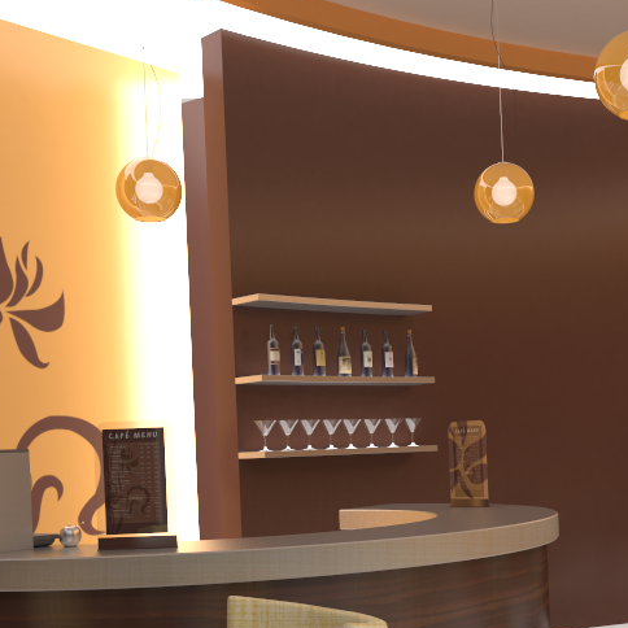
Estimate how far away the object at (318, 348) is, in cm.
674.6
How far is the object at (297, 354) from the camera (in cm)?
663.7
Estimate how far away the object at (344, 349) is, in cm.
687.6
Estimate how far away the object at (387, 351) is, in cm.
707.5
